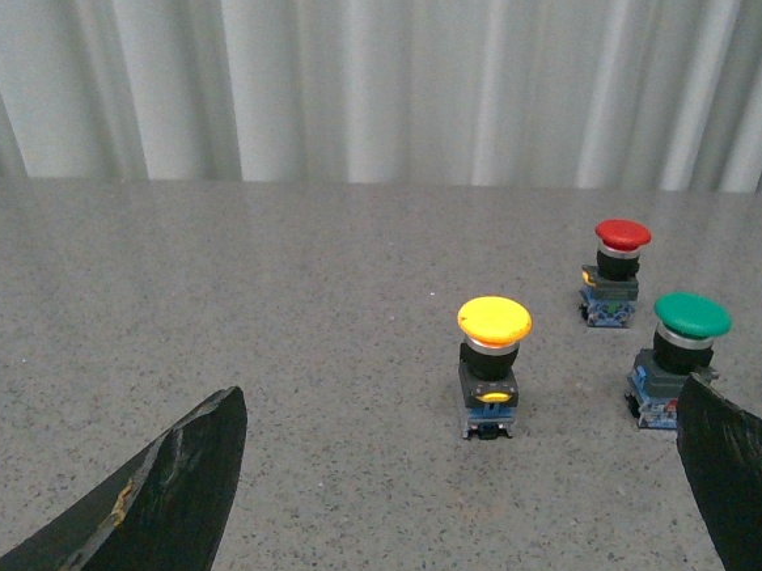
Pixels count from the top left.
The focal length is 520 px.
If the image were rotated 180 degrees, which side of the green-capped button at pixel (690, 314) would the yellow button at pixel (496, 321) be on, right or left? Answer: right
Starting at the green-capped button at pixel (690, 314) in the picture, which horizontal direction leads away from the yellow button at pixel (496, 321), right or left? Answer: right
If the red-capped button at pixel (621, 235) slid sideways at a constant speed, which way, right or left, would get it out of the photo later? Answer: left
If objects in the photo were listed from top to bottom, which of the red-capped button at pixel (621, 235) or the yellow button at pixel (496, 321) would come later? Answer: the yellow button
